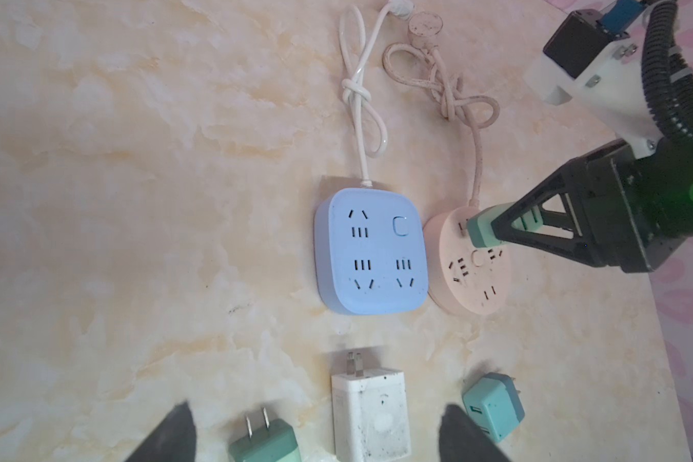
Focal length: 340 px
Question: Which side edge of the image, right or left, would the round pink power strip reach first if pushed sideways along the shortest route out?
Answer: right

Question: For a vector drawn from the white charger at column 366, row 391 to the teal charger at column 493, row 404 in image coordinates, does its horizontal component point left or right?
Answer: right

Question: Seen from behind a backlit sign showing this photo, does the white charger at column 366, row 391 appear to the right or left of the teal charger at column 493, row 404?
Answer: right

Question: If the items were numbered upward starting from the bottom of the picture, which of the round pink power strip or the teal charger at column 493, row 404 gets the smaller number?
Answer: the teal charger

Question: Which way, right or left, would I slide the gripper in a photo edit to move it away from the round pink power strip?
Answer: left

